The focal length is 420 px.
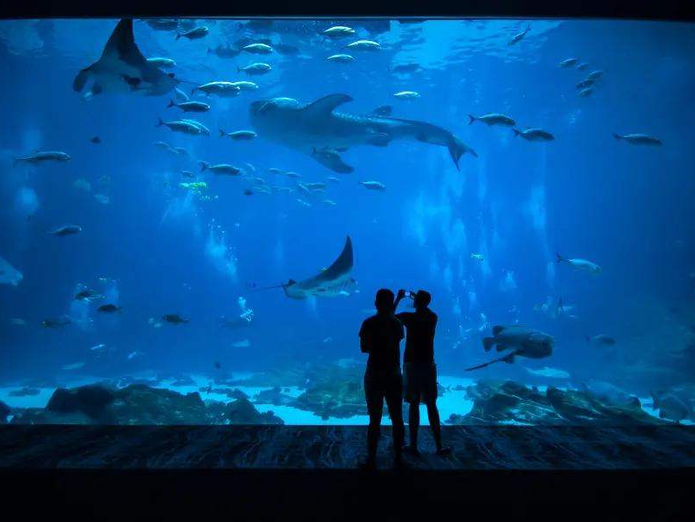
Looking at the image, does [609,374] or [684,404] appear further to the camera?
[609,374]

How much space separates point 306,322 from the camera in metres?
49.9

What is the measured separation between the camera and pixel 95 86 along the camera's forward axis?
618 cm

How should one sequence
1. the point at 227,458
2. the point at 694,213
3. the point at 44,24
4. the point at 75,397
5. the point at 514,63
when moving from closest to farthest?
the point at 227,458
the point at 75,397
the point at 44,24
the point at 514,63
the point at 694,213

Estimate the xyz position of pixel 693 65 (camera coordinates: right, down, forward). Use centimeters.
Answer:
(1535, -870, 1912)

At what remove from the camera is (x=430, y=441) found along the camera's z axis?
4.23 metres

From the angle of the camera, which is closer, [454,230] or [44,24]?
[44,24]

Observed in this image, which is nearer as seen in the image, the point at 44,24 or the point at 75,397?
the point at 75,397

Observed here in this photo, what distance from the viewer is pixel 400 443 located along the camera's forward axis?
11.4 ft

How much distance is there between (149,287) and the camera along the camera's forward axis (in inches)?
1701

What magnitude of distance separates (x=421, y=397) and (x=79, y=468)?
2832 millimetres

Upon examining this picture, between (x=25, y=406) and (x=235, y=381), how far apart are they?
27.0ft

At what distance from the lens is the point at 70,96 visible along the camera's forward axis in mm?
26770

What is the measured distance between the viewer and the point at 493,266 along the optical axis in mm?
63335

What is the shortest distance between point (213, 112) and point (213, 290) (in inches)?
1628

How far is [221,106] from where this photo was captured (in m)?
28.1

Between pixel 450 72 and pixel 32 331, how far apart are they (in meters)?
30.9

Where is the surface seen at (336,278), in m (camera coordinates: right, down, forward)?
(-0.18, 0.27, 6.51)

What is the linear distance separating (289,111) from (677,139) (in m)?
28.3

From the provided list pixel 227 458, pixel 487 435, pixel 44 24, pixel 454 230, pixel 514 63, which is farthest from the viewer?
pixel 454 230

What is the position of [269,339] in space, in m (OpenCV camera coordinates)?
(-6.20, 6.28, 32.98)

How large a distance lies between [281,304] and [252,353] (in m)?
27.7

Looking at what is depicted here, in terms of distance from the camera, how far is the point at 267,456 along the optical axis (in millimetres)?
3688
